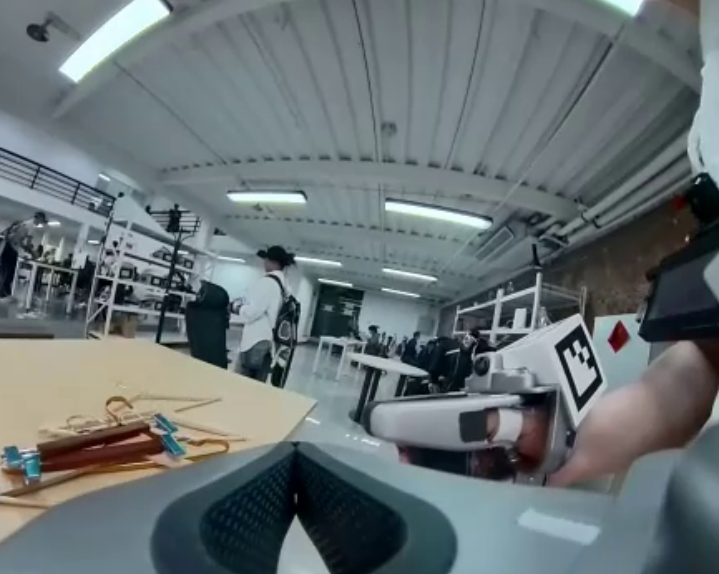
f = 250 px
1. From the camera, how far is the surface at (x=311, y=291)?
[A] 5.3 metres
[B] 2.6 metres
[A] 5.3 metres
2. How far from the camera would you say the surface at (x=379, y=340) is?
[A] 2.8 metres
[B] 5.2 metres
[B] 5.2 metres
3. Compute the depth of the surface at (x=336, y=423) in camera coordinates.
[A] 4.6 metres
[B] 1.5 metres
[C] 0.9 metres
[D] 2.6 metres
[D] 2.6 metres
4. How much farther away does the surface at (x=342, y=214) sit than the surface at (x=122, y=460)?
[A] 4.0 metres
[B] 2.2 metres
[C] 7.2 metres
[A] 4.0 metres
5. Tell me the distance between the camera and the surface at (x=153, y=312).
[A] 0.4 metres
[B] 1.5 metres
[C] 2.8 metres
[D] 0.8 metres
[C] 2.8 metres
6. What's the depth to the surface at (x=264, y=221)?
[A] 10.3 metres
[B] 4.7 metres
[B] 4.7 metres
